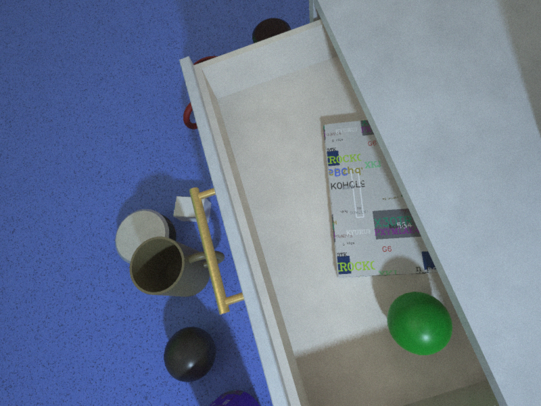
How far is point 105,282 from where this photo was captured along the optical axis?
528 millimetres

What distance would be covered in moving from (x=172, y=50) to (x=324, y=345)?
1.875 ft

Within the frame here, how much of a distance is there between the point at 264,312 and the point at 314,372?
0.313 ft

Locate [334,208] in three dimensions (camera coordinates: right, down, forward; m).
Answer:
(0.071, 0.006, 0.380)

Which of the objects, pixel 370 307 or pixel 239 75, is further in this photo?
pixel 239 75

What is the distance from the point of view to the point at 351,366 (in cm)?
34.4

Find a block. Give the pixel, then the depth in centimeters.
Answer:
(187, 210), 50.7 centimeters

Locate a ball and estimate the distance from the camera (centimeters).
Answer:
(419, 323), 29.6 centimeters

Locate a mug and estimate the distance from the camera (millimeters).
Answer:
(166, 266), 512 millimeters

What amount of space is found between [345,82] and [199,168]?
26.5 centimetres

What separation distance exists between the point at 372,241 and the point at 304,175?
0.110 meters

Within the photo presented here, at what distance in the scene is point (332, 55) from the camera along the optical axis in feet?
1.460

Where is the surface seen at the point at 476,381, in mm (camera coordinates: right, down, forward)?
(196, 171, 325)

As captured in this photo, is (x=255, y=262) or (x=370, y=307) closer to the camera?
(x=255, y=262)

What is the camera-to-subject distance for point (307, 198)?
1.313 feet

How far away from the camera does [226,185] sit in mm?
341

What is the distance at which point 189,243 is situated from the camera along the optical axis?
527 mm

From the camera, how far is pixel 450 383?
0.328 metres

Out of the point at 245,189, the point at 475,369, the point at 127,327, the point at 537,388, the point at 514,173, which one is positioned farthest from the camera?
the point at 127,327

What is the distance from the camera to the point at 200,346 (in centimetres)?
42.8
